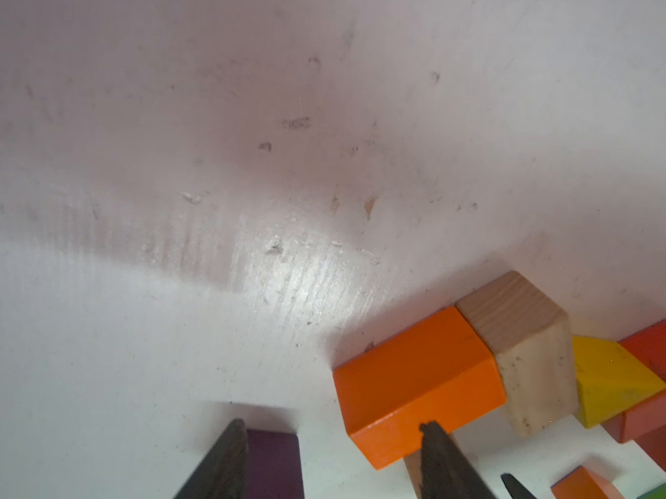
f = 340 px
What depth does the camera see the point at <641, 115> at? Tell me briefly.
120 mm from the camera.

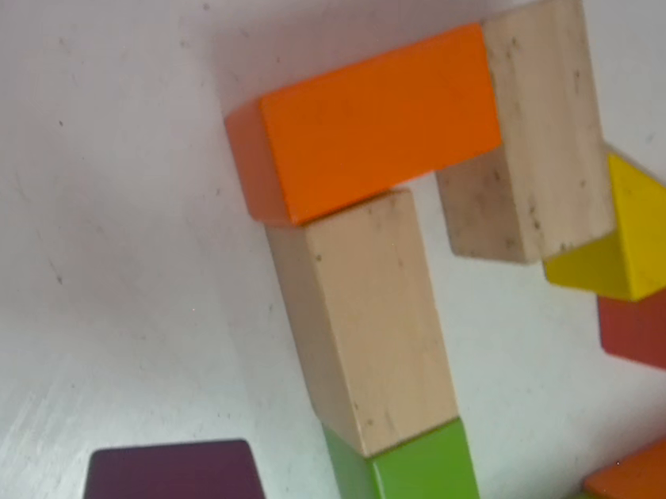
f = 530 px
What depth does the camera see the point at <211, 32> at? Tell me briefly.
146 mm from the camera.

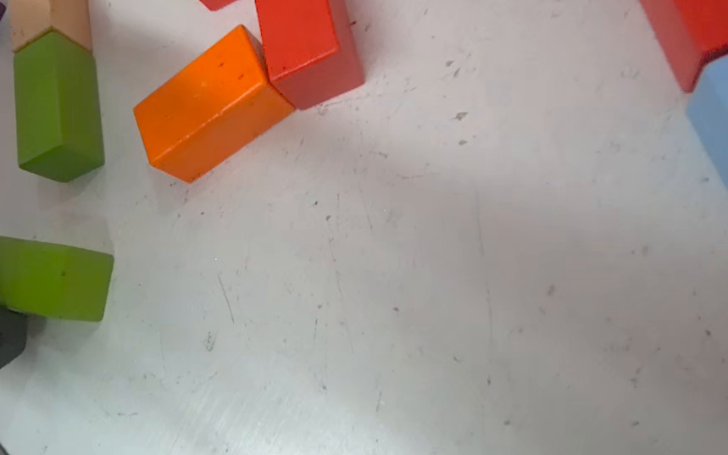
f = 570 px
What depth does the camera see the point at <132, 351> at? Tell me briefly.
243 mm from the camera.

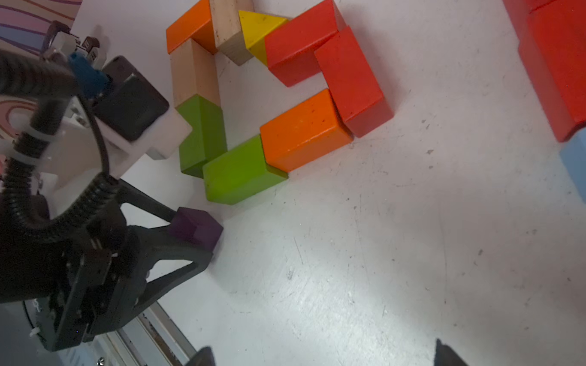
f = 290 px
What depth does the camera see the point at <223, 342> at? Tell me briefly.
239 mm from the camera.

